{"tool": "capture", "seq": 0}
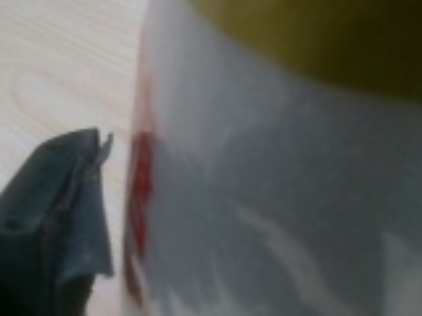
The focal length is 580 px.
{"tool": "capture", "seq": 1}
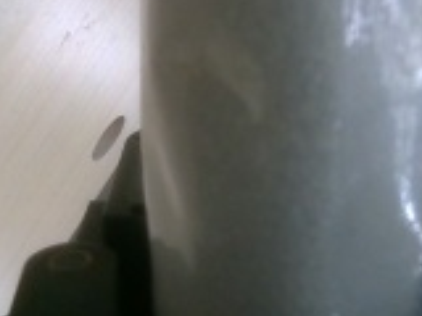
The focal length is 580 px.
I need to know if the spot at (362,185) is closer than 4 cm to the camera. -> no
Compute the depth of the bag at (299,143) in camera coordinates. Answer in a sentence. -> It's about 6.0 cm away.
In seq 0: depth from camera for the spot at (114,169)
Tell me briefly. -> Estimated at 23.4 cm.
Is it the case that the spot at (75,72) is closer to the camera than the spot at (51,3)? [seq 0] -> yes
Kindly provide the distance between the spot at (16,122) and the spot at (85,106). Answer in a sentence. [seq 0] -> I get 3.2 cm.
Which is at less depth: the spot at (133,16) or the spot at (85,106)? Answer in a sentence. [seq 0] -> The spot at (85,106) is the nearer one.
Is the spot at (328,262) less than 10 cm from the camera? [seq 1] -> yes
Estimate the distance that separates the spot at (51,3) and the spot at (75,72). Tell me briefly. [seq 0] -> About 8.9 cm, straight-line.
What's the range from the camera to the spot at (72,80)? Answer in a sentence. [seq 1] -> The camera is 41.0 cm from the spot at (72,80).
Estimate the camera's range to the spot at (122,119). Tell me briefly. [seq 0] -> Maybe 26.3 cm.
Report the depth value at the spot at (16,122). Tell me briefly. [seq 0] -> Estimated at 25.6 cm.
